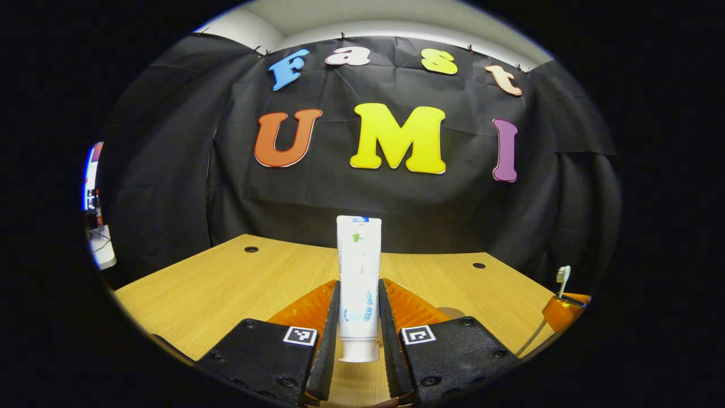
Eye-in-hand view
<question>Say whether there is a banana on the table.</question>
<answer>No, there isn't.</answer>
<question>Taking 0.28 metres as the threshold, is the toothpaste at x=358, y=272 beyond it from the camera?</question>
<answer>no</answer>
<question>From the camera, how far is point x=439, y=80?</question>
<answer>0.550 metres from the camera.</answer>
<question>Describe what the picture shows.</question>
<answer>A gripper holds a white tube upright over a wooden table, with colorful letters reading "Fast UMI" on a black curtain behind it.</answer>
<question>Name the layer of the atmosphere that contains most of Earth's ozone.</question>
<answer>The stratosphere</answer>
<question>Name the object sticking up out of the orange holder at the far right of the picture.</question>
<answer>A toothbrush</answer>
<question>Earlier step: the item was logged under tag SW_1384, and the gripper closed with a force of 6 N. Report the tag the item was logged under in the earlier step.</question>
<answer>SW_1384</answer>
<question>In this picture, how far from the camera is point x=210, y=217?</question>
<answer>I'd say 0.607 metres.</answer>
